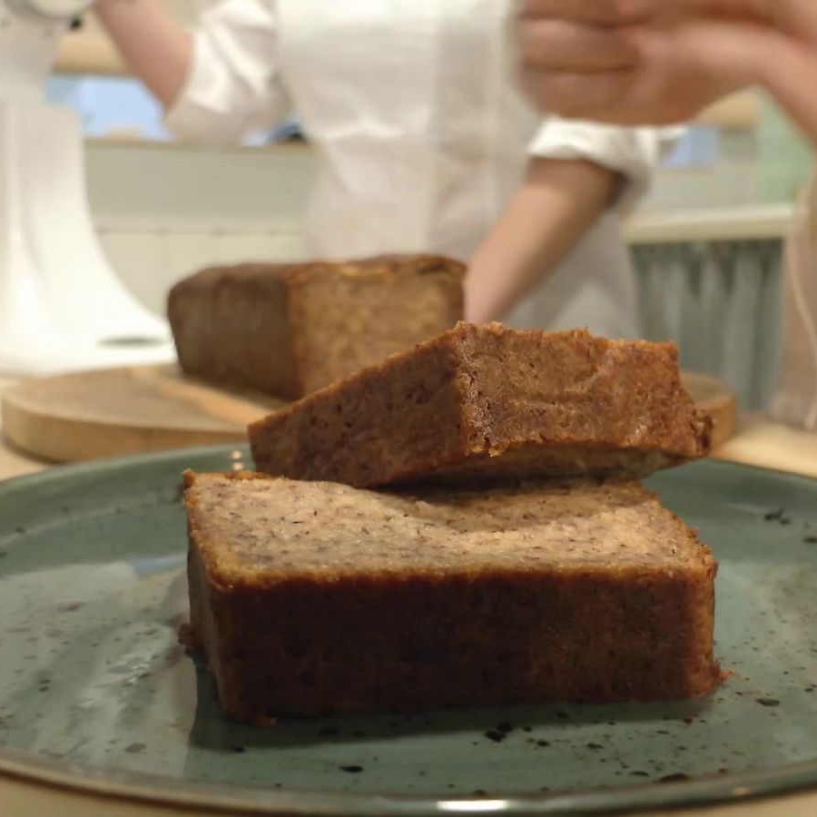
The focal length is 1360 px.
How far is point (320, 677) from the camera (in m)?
0.28
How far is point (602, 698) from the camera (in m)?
0.28
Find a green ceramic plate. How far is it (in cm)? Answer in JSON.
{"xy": [146, 723], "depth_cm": 26.2}
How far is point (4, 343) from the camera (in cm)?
71.5
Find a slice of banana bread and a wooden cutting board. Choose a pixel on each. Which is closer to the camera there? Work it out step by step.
Slice of banana bread: pixel (442, 596), depth ≈ 28.1 cm
Wooden cutting board: pixel (182, 413), depth ≈ 52.3 cm
Comparison: 28.1 < 52.3
Closer to the camera: slice of banana bread
